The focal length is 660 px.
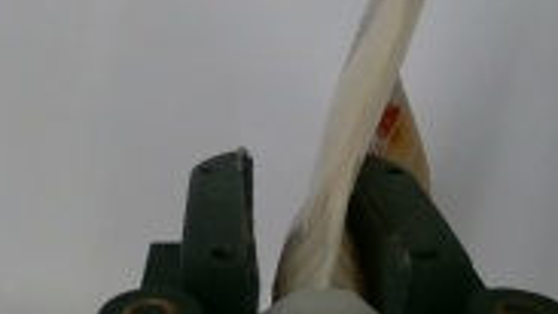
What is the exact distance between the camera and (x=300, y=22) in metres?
0.289

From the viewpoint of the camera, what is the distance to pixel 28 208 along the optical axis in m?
0.315

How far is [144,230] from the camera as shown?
30.0 centimetres

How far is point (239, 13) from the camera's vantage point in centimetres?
29.5

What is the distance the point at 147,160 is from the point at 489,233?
150 millimetres

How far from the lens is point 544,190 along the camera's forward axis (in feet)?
0.861

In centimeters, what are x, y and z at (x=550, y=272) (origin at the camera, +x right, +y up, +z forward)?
(10.3, -4.5, 26.0)

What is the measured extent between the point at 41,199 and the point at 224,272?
0.257m

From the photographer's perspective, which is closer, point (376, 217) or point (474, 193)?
point (376, 217)

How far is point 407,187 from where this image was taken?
0.105 meters

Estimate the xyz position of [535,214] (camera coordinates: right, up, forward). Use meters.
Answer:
(0.098, -0.023, 0.263)

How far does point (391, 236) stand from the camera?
0.288 feet

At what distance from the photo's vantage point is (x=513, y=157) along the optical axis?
266 mm

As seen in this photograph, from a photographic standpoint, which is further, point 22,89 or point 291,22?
point 22,89

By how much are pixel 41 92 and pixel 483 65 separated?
202 millimetres

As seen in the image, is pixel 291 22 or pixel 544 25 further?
pixel 291 22

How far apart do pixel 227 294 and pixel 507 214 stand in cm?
20.8
